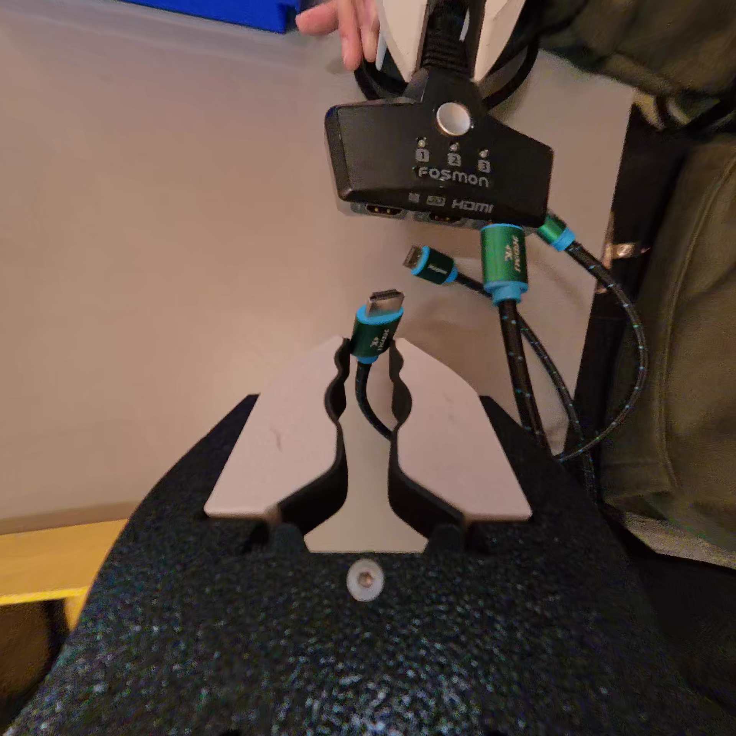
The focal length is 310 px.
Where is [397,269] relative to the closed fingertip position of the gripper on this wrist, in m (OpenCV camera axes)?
(0.025, -0.071, 0.111)

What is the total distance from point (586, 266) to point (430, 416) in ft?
0.433

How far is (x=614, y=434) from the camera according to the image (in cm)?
26.3

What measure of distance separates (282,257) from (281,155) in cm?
7.9

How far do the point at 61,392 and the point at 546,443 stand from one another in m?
0.363

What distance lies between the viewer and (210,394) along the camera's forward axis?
0.867 ft

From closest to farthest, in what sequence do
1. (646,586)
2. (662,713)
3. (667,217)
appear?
(662,713) < (667,217) < (646,586)

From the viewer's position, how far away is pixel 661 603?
11.28 inches

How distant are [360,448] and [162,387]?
6.99 inches

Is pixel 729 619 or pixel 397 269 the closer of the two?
pixel 397 269

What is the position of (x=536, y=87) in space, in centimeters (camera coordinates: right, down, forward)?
(13.1, -21.9, 24.1)

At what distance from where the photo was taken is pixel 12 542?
252mm

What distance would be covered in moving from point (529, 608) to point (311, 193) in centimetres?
27.9

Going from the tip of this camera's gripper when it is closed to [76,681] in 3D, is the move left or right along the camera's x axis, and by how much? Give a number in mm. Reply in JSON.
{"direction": "left", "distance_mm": 39}

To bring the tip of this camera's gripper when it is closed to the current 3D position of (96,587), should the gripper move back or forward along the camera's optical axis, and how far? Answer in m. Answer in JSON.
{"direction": "back", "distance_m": 0.092}

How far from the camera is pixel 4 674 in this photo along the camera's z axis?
23.5 centimetres

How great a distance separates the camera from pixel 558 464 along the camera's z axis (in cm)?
7.3

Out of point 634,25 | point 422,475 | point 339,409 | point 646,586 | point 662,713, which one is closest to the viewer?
point 662,713

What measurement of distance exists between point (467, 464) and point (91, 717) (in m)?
0.069

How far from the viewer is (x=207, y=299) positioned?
0.844 ft

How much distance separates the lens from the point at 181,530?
59 millimetres

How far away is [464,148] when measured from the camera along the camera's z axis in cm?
12.3

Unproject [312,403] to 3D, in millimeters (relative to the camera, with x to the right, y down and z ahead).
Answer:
(-16, 10, 91)

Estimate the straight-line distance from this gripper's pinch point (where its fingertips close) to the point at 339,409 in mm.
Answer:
46

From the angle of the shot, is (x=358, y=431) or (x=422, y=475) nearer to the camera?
(x=422, y=475)

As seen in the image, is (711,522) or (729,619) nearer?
(711,522)

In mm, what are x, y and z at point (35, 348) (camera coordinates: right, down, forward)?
(-281, -17, 261)
